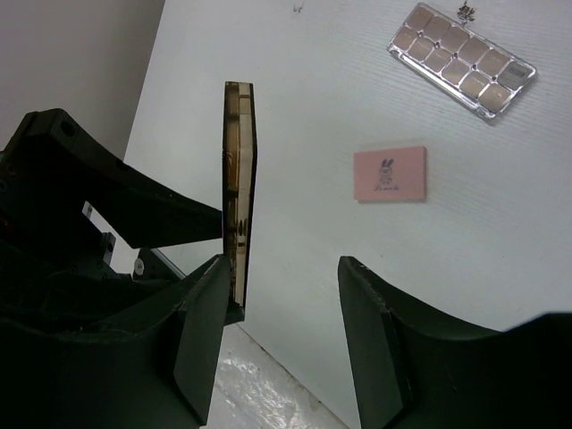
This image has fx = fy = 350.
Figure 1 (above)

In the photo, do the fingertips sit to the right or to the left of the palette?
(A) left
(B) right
(A)
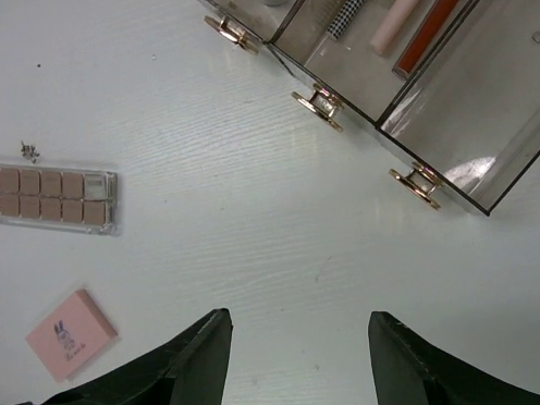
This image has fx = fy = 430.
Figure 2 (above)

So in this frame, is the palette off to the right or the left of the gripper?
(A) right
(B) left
(B)
